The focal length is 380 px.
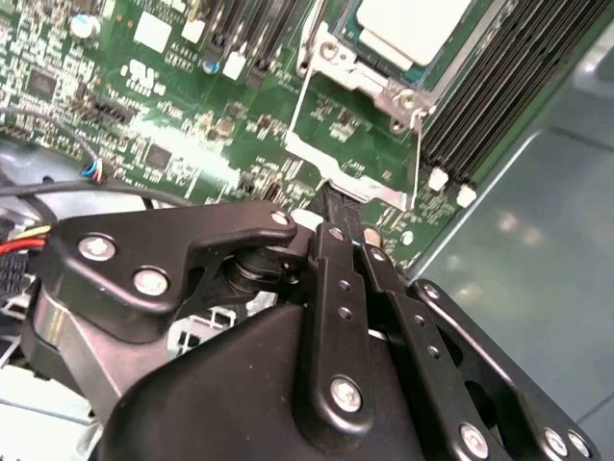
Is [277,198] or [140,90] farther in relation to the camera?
[277,198]

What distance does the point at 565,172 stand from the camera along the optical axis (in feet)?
0.57

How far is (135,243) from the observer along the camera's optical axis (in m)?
0.08

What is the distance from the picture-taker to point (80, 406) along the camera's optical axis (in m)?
0.16

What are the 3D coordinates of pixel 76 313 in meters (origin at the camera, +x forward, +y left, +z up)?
(0.069, 0.042, -0.015)

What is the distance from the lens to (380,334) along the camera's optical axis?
100mm

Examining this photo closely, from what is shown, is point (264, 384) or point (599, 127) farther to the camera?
point (599, 127)

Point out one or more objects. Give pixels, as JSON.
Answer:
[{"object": "cpu cover", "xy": [356, 185]}]

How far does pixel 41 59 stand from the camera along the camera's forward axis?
0.17m

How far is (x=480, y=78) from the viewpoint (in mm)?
189

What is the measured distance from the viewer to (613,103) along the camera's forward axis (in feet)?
0.55

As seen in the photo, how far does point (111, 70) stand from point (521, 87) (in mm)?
200

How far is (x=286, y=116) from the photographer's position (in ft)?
0.62

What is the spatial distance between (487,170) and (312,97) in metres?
0.11

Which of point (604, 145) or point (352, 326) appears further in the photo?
point (604, 145)

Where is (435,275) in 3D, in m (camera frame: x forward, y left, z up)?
(0.225, -0.076, -0.027)

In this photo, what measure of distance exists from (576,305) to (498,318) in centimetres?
3.5

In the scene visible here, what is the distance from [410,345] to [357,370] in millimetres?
21
